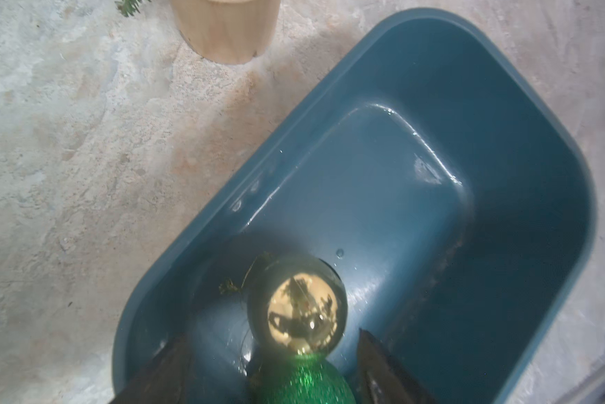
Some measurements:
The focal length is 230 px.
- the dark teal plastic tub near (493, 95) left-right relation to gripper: right
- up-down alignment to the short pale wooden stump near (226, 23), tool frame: 12 cm up
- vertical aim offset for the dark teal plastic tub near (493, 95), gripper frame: 8 cm up
